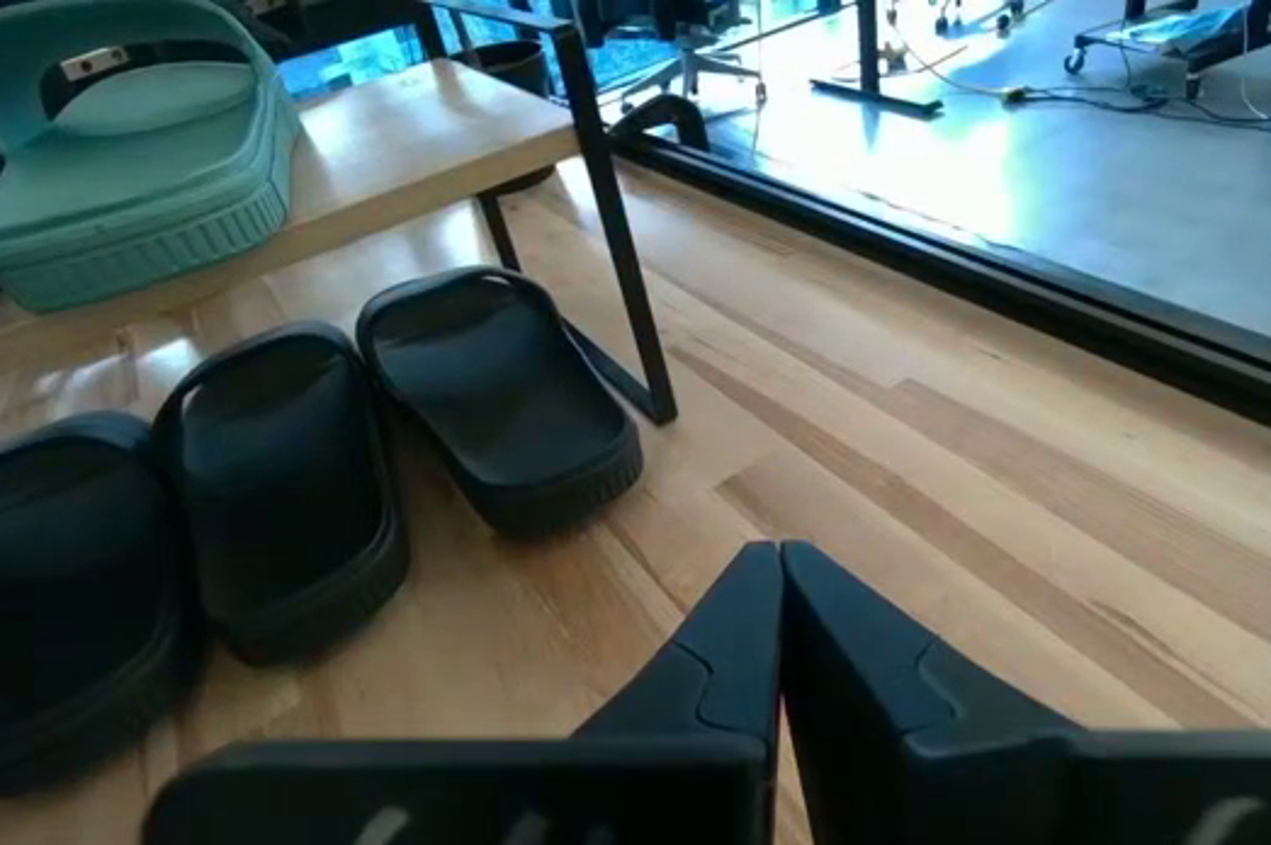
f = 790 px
Width of the black slides greater than 16 centimeters?
a. No
b. Yes
Answer: a
what depth is the black slides at
a. 23 centimeters
b. 35 centimeters
Answer: b
